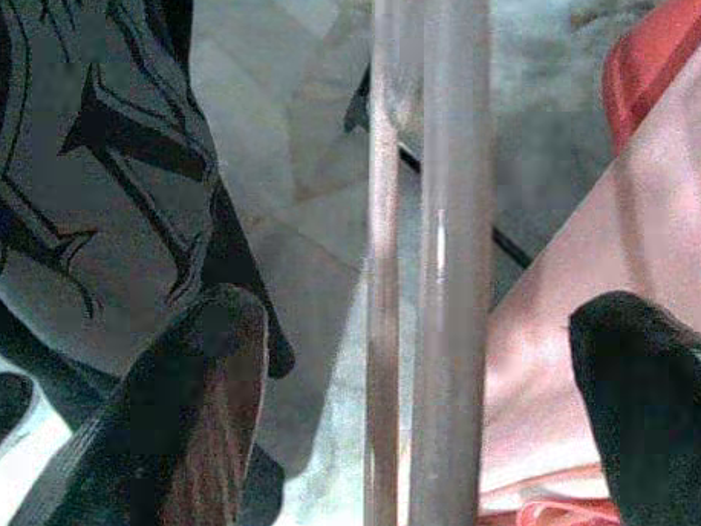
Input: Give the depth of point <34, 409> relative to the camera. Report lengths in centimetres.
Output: About 75.0 cm
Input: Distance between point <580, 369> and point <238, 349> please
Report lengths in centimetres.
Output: About 5.6 cm
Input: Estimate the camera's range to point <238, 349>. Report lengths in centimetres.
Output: About 8.2 cm
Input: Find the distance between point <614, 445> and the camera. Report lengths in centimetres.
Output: About 8.3 cm
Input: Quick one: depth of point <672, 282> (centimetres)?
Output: About 17.3 cm
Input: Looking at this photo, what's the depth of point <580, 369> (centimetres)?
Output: About 10.0 cm
